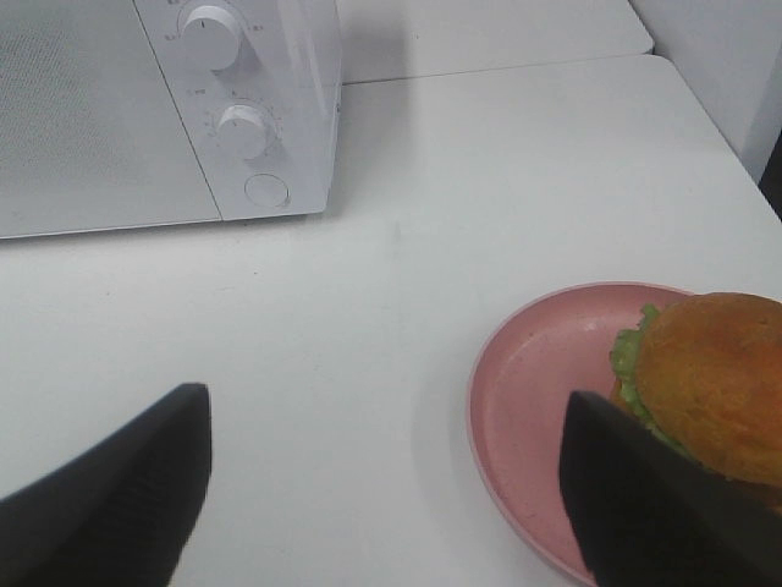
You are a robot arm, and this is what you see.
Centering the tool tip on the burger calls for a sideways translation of 0.139m to the right.
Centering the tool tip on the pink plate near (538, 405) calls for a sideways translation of 0.100m to the right.
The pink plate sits 0.398m from the camera.
